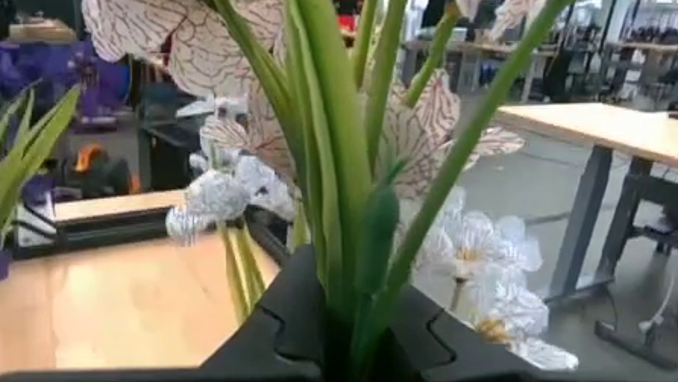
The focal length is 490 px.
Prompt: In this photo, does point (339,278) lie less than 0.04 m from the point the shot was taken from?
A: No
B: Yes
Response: A

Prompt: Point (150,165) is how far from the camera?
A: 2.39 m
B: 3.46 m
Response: A

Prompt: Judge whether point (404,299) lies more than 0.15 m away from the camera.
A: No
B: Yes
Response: A

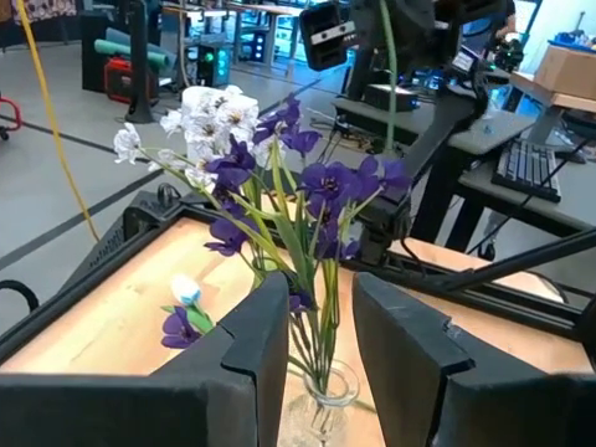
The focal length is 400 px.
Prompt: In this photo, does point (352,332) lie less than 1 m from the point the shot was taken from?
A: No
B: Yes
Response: B

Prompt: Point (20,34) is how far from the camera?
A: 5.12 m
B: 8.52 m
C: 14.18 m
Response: A

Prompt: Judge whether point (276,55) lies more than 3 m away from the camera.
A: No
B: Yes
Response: B

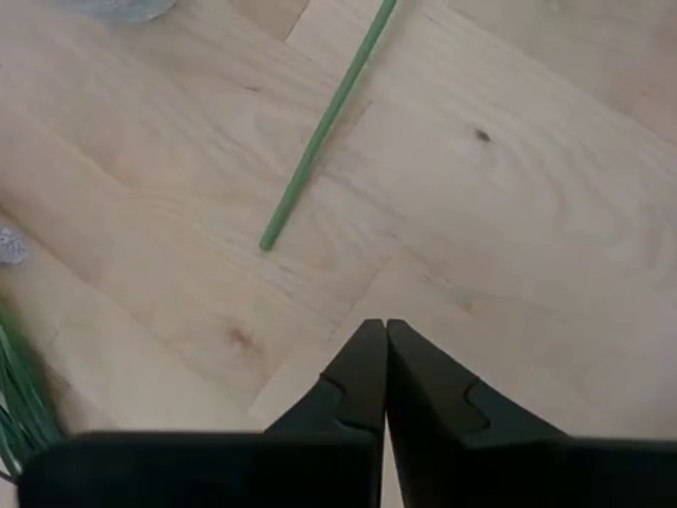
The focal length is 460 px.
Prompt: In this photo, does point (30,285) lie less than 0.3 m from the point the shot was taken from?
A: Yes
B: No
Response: A

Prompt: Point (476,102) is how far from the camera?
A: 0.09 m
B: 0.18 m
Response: B

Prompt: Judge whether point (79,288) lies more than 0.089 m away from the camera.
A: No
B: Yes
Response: B

